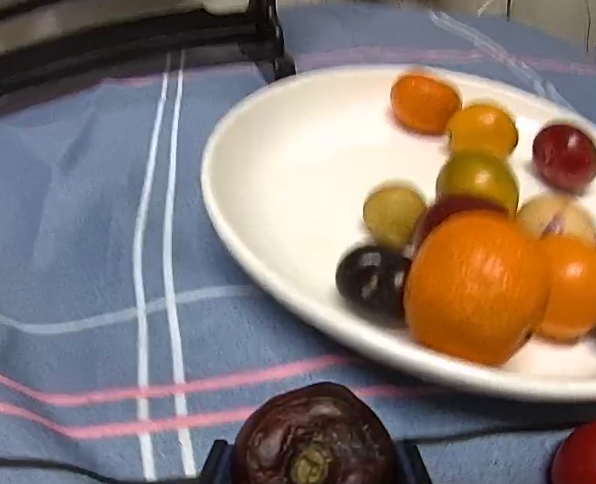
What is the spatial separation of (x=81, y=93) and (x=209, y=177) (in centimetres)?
26.4

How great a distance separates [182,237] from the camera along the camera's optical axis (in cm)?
21.0

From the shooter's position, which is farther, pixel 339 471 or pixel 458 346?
pixel 458 346

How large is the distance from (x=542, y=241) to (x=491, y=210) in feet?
0.077

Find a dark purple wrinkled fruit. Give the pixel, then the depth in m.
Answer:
[313,443], 0.100 m

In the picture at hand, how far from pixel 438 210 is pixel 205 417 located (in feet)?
0.354

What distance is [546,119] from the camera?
0.280m

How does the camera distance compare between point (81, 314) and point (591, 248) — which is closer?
point (591, 248)

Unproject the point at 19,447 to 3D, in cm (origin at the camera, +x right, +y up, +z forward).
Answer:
(-9.0, -6.1, 12.0)

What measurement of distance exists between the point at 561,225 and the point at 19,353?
226 mm

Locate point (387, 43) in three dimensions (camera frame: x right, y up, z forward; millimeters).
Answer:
(84, 198, 425)

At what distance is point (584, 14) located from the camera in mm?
1018

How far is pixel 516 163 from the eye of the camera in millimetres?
265

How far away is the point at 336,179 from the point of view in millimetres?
240

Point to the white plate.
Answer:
(282, 154)

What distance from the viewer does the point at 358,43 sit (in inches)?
16.66

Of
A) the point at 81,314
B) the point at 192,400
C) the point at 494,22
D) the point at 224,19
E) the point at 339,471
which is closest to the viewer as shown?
the point at 339,471

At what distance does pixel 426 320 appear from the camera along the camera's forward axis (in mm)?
121

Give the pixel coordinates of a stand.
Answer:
(69, 24)

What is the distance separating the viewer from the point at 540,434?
0.439 feet
